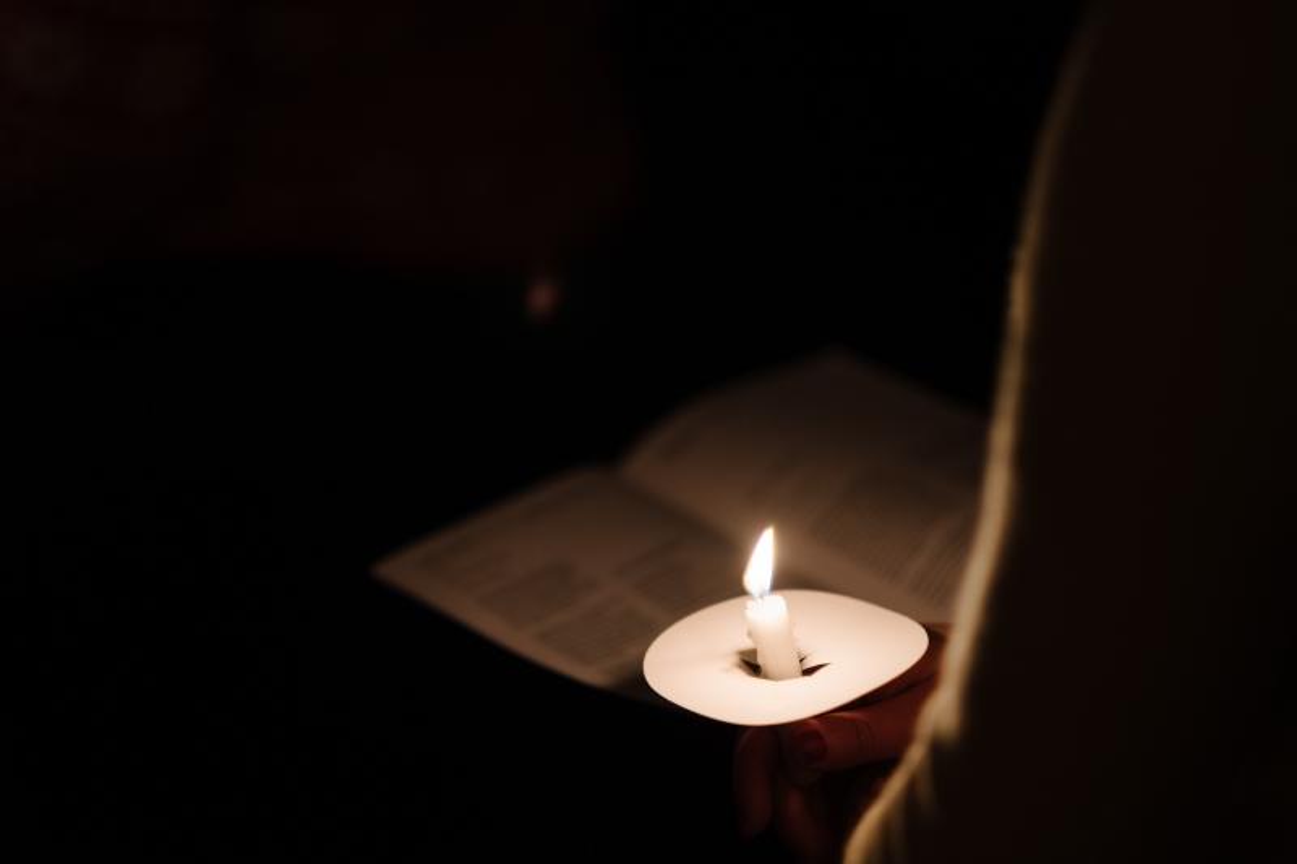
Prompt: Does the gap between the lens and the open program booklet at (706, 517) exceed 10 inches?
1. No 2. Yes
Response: 2. Yes

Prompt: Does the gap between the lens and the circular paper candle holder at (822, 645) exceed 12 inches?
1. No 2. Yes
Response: 2. Yes

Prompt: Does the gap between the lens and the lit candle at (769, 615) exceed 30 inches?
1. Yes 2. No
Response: 2. No

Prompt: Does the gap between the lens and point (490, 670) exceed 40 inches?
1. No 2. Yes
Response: 1. No

